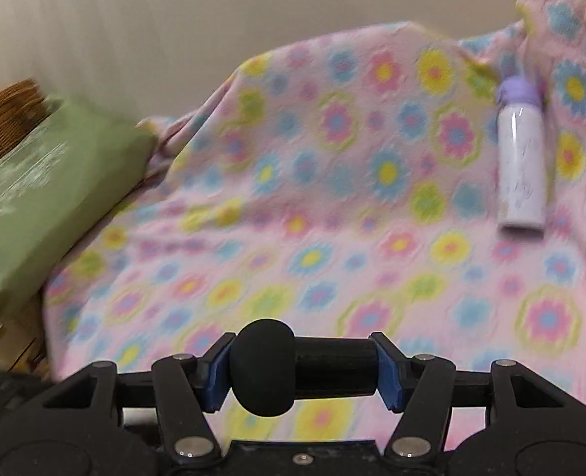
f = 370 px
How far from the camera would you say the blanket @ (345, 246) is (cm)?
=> 49 centimeters
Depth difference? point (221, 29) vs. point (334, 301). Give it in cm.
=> 16 centimeters
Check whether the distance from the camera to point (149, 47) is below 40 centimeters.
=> No
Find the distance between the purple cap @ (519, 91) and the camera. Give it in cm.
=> 37 centimeters
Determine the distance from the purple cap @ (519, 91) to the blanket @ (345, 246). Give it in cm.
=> 31 centimeters
